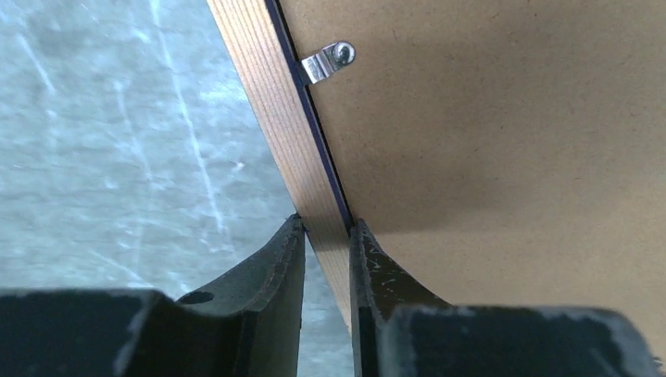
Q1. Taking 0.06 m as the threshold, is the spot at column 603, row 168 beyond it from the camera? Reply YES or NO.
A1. YES

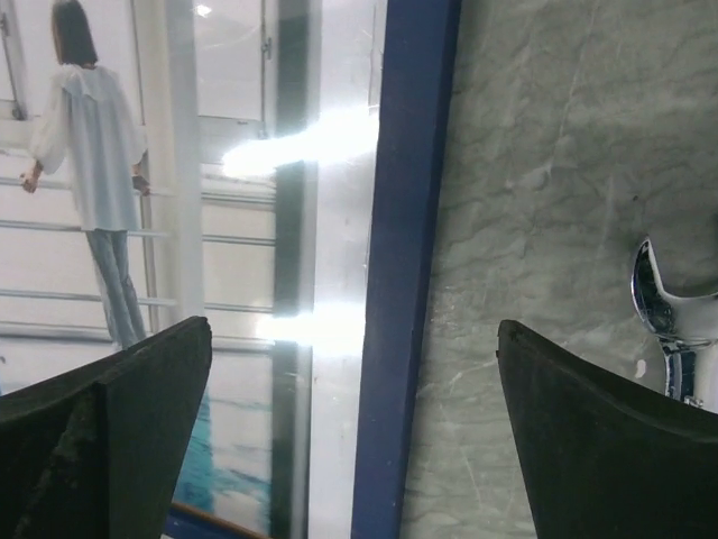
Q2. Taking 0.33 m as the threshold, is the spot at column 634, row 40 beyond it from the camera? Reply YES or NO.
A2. NO

